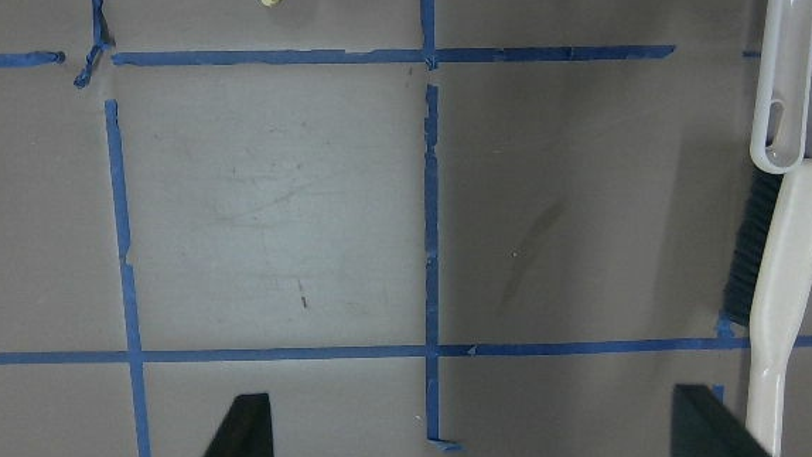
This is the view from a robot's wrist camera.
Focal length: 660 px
[request] Which way should the brush handle located at 798,227 be pushed to move it toward the middle of the photo, left or right?
[reply] left
[request] Suppose a toy car drives from the brush handle located at 798,227 straight to the photo's left side. Does it have to cross the middle of the photo?
[reply] yes
